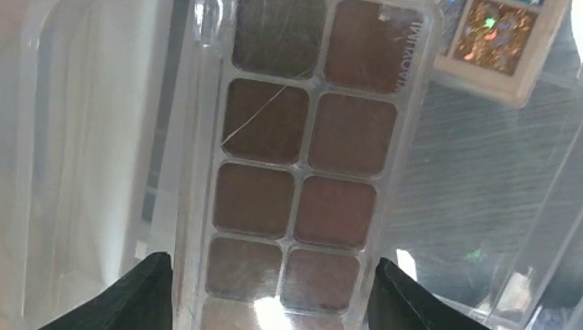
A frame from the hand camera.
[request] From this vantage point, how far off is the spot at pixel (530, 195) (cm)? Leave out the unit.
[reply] 23.8
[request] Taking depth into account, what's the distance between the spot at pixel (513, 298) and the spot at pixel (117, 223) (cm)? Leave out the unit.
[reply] 19.4
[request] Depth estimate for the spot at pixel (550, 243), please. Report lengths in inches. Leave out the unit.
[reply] 9.5
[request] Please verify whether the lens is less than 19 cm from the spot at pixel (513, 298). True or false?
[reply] false
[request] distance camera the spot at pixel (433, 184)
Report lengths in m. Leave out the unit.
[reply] 0.250
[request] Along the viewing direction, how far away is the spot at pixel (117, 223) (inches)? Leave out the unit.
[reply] 5.6
